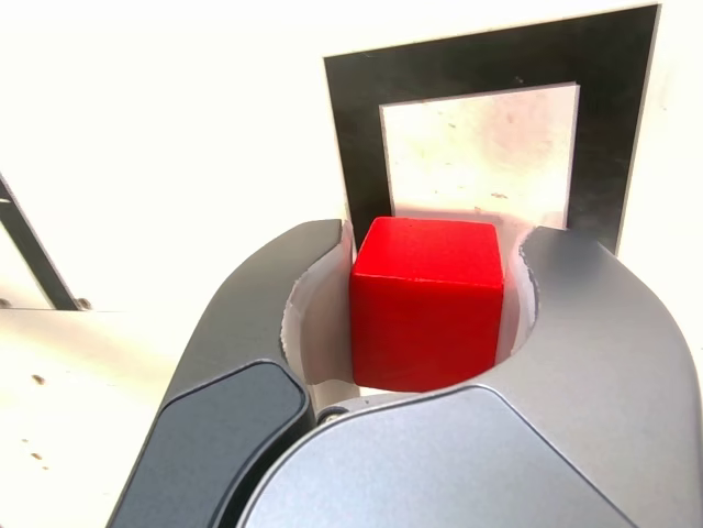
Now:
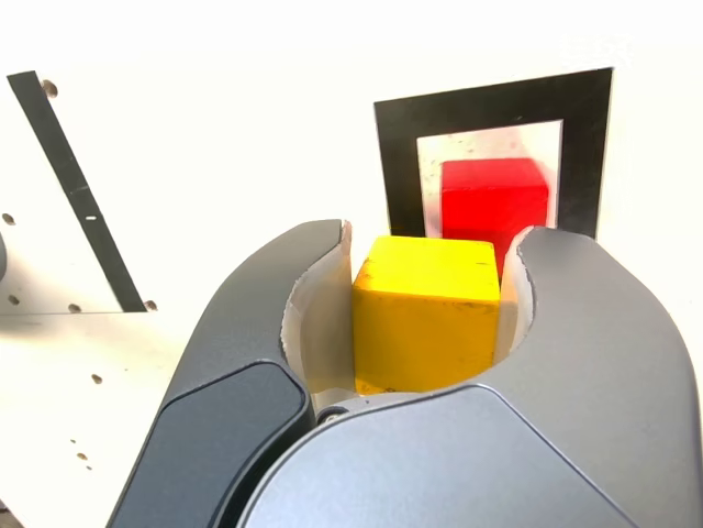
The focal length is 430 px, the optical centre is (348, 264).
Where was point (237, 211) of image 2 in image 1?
[167, 198]
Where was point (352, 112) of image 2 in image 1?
[296, 71]
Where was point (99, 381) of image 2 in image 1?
[41, 381]
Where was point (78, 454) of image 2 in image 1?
[32, 454]
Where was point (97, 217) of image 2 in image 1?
[11, 203]
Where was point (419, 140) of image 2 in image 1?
[384, 109]
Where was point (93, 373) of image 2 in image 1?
[34, 373]
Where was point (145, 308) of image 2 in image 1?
[77, 306]
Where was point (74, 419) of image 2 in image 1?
[21, 419]
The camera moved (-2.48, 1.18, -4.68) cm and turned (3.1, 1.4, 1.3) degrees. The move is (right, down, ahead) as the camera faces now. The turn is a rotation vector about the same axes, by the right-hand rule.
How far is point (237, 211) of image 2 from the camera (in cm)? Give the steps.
Same point in image 1: (167, 198)
Lens distortion: small
Corrected for the turn = (167, 198) rotated by (-3.1, -1.4, -1.3) degrees = (155, 225)
Disparity in x = 155 - 237 = -82 px
Pixels from centre = 155 - 348 = -193 px
Depth = (focal length * move right - pixels from centre * move ahead) / disparity = (430 * (-2.48) - (-193) * (-4.68)) / (-82) = (-1066.4 - 903.24) / (-82) = -1969.64 / (-82) = 24.0 cm
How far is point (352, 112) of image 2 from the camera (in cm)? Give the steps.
Same point in image 1: (296, 71)
Lens distortion: small
Corrected for the turn = (296, 71) rotated by (-3.1, -1.4, -1.3) degrees = (283, 99)
Disparity in x = 283 - 352 = -69 px
Pixels from centre = 283 - 348 = -65 px
Depth = (focal length * move right - pixels from centre * move ahead) / disparity = (430 * (-2.48) - (-65) * (-4.68)) / (-69) = (-1066.4 - 304.2) / (-69) = -1370.6 / (-69) = 19.9 cm
